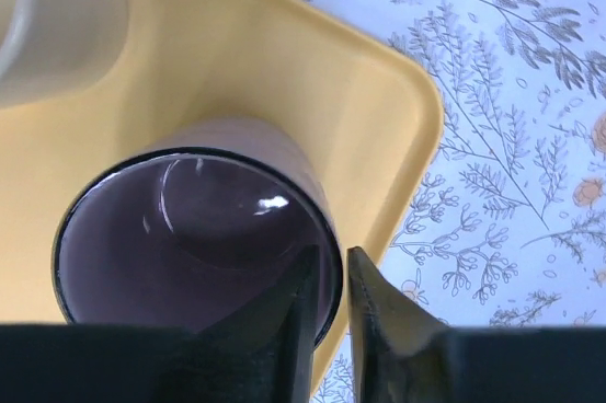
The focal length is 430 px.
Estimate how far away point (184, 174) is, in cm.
19.6
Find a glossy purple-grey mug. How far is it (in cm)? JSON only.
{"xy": [193, 226], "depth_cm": 20.0}
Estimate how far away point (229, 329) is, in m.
0.08
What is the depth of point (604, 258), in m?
0.29
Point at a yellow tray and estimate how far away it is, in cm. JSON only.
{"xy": [219, 43], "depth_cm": 19.7}
